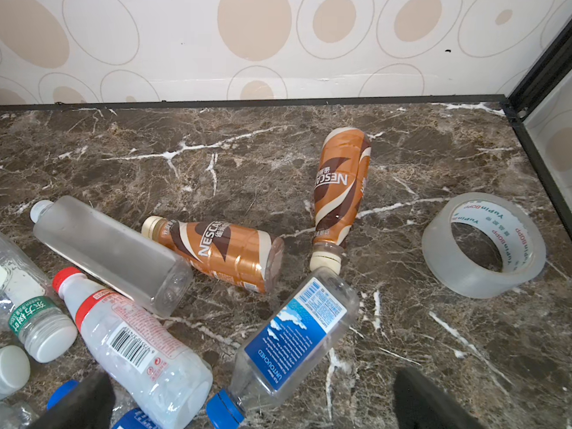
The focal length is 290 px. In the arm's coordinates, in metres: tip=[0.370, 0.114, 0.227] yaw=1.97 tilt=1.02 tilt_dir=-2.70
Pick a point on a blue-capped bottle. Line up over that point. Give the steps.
Blue-capped bottle: pixel (293, 341)
Going straight down, the gripper lands at: (266, 400)
Error right in the picture ~ 0.024 m
Error up in the picture ~ 0.040 m
Picture right, in the arm's axes = (cos(yaw), sin(yaw)) = (cos(1.97), sin(1.97)) = (-0.389, 0.921)
Picture up, in the arm's axes = (-sin(yaw), cos(yaw)) = (-0.921, -0.389)
Move = error right * picture right + error up * picture up = 0.024 * (-0.389, 0.921) + 0.040 * (-0.921, -0.389) = (-0.046, 0.007) m
Goal = tip + move = (0.370, 0.114) + (-0.046, 0.007) = (0.324, 0.121) m
Distance to move = sqrt((-0.046)**2 + 0.007**2) = 0.047 m
Already lined up (within 0.02 m)? 0.047 >= 0.02, so no
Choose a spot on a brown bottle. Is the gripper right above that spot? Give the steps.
Brown bottle: pixel (235, 252)
Going straight down, the gripper lands at: (266, 400)
Error right in the picture ~ -0.026 m
Error up in the picture ~ 0.116 m
Picture right, in the arm's axes = (cos(yaw), sin(yaw)) = (cos(1.97), sin(1.97)) = (-0.389, 0.921)
Picture up, in the arm's axes = (-sin(yaw), cos(yaw)) = (-0.921, -0.389)
Move = error right * picture right + error up * picture up = -0.026 * (-0.389, 0.921) + 0.116 * (-0.921, -0.389) = (-0.097, -0.069) m
Goal = tip + move = (0.370, 0.114) + (-0.097, -0.069) = (0.273, 0.045) m
Distance to move = sqrt((-0.097)**2 + (-0.069)**2) = 0.119 m
Lined up (within 0.02 m)? 0.119 >= 0.02, so no
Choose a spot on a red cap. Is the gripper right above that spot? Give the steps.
Red cap: pixel (70, 271)
Going straight down, the gripper lands at: (266, 400)
Error right in the picture ~ -0.214 m
Error up in the picture ~ 0.118 m
Picture right, in the arm's axes = (cos(yaw), sin(yaw)) = (cos(1.97), sin(1.97)) = (-0.389, 0.921)
Picture up, in the arm's axes = (-sin(yaw), cos(yaw)) = (-0.921, -0.389)
Move = error right * picture right + error up * picture up = -0.214 * (-0.389, 0.921) + 0.118 * (-0.921, -0.389) = (-0.025, -0.243) m
Goal = tip + move = (0.370, 0.114) + (-0.025, -0.243) = (0.345, -0.129) m
Distance to move = sqrt((-0.025)**2 + (-0.243)**2) = 0.244 m
Lined up (within 0.02 m)? 0.244 >= 0.02, so no
